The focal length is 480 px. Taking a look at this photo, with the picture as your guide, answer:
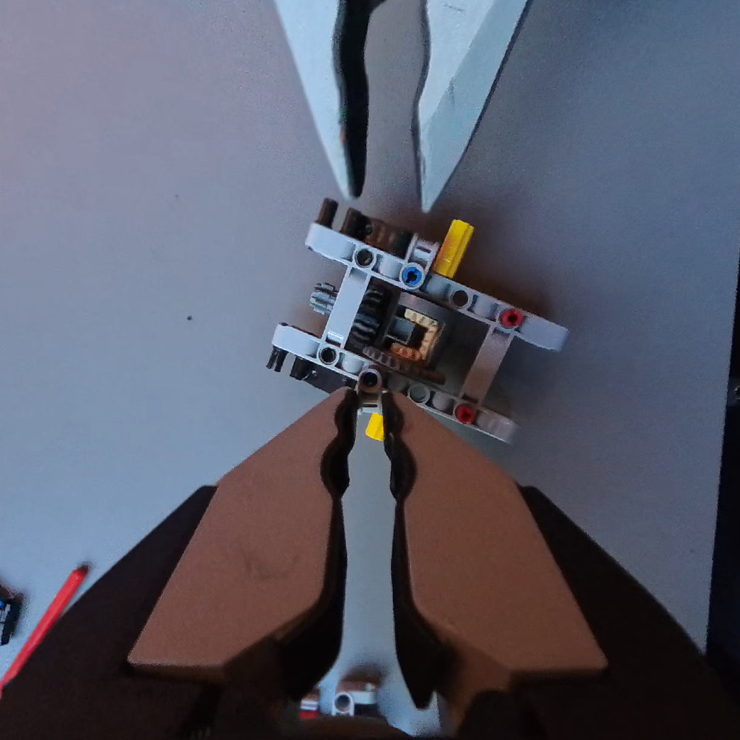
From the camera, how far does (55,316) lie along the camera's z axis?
0.185m

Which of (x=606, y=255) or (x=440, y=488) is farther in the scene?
(x=606, y=255)

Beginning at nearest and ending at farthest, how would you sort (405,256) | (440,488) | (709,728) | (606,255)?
1. (709,728)
2. (440,488)
3. (405,256)
4. (606,255)

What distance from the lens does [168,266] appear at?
0.186m

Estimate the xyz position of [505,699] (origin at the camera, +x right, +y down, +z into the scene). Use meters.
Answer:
(0.017, 0.041, 0.054)

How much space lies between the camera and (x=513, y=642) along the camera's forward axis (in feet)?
0.203

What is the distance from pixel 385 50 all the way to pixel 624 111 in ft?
0.287

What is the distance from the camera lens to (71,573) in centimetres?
16.6

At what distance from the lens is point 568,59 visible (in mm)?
190

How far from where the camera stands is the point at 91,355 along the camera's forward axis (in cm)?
18.2

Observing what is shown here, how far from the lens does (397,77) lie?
0.192 meters

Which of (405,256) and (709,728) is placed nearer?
(709,728)

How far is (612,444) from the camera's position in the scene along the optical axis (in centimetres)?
16.8

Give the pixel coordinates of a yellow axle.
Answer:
(453, 249)

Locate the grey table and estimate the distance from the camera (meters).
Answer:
(44, 239), 0.190 meters

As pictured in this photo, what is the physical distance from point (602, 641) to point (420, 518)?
0.034 metres

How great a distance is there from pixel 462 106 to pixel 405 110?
0.229 ft

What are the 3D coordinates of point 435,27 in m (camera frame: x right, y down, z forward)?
(0.014, -0.072, 0.118)

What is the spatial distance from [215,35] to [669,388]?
207 mm
